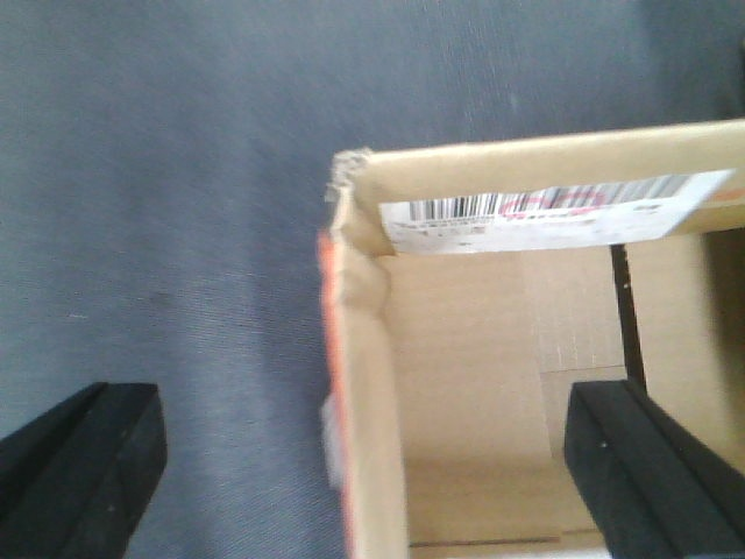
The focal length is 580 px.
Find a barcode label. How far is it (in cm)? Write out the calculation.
Pixel: (547, 210)
Endpoints: (388, 235), (699, 204)
Size in pixels = sqrt((699 - 388)^2 + (235 - 204)^2) = 313 px
True size ≈ 10.4 cm
Distance from the camera = focal length * true size / size in pixels = 580 * 10.4 / 313 = 19.3 cm
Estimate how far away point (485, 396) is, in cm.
30.3
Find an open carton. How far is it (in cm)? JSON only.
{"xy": [489, 351], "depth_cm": 30.4}
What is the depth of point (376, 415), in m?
0.159
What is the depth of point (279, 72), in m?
0.311
